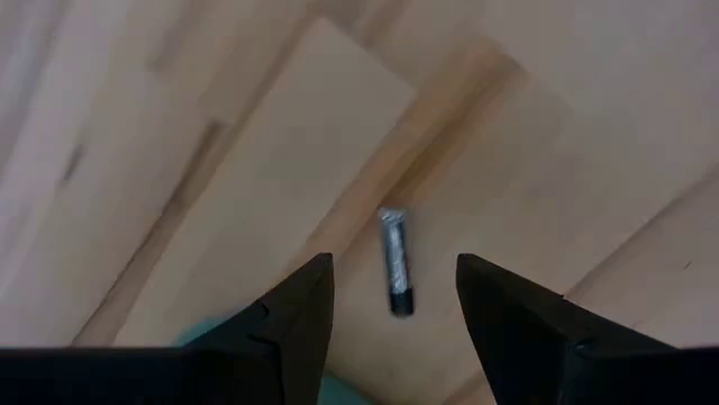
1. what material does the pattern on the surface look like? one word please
wood
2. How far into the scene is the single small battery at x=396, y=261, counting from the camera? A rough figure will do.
Around 0.13 m.
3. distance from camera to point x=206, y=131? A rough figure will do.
Around 0.13 m.
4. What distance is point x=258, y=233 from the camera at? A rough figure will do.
Around 0.14 m.
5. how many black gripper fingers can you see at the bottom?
two of them
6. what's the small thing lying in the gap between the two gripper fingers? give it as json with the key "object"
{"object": "small silver and black cylinder, looks like a battery"}
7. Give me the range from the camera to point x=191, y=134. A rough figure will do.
Around 0.13 m.
